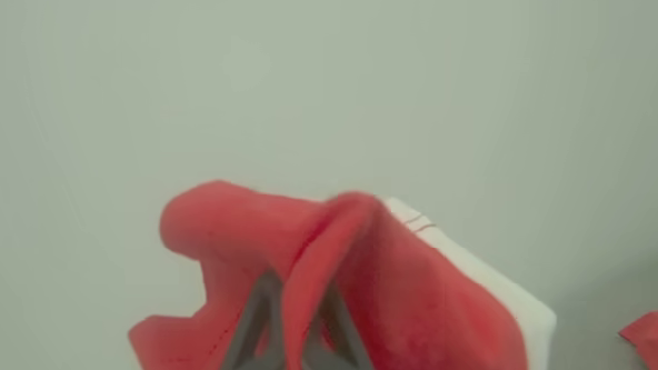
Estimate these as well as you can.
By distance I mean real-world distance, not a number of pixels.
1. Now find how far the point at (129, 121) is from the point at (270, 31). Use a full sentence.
The distance from the point at (270, 31) to the point at (129, 121) is 0.203 m.
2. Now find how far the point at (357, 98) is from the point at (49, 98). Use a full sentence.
The distance from the point at (49, 98) to the point at (357, 98) is 0.382 m.
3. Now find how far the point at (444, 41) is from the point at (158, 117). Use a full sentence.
The distance from the point at (158, 117) to the point at (444, 41) is 0.425 m.
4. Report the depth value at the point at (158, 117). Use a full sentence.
The point at (158, 117) lies at roughly 0.625 m from the camera.
